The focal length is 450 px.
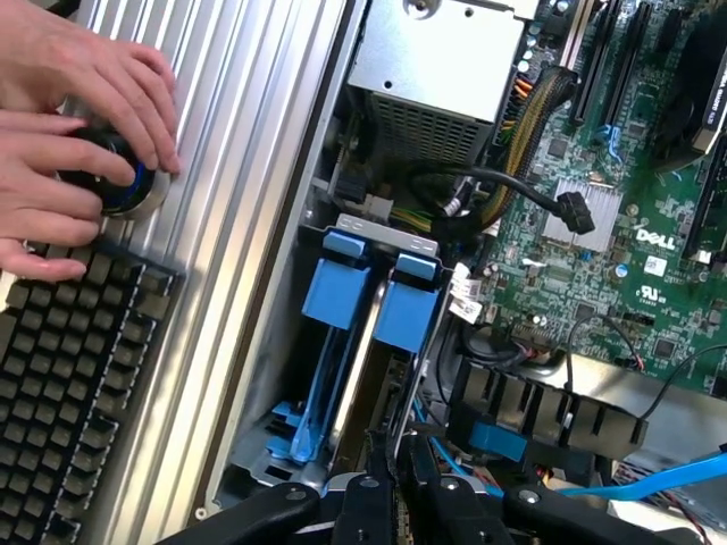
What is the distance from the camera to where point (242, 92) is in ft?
1.19

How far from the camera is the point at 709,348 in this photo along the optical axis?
0.29 m

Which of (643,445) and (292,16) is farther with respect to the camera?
(292,16)

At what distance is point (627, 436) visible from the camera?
0.779ft

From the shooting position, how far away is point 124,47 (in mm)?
322

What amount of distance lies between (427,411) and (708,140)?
0.21 metres

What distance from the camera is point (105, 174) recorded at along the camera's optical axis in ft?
0.99

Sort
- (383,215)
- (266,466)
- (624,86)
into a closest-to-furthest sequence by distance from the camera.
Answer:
(266,466)
(383,215)
(624,86)

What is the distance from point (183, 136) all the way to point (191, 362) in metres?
0.19

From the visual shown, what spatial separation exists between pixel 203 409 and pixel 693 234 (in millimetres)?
384

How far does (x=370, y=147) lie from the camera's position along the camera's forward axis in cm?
22.3

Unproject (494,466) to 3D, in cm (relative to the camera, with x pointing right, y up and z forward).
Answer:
(6.9, -9.8, 23.1)

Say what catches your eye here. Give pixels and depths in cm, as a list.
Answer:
- disk [406,316]: 18.9 cm

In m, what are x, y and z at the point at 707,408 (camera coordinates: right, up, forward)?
(0.244, -0.093, 0.314)

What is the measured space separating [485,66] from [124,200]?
285 mm

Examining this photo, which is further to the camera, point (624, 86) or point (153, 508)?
point (153, 508)

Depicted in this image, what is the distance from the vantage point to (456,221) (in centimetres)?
25.4

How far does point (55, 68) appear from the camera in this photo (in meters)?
0.29
